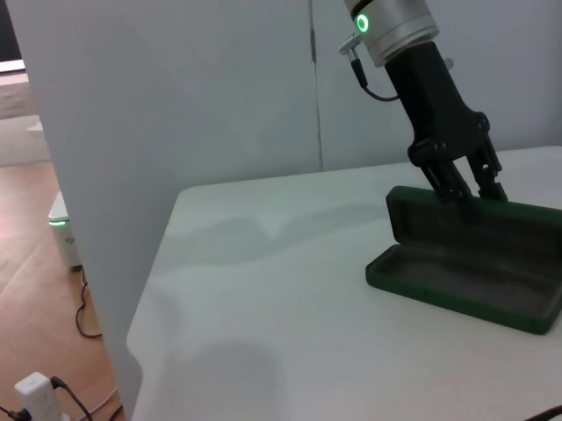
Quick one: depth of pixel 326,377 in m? 0.387 metres
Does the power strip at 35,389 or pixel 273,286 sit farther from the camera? the power strip at 35,389
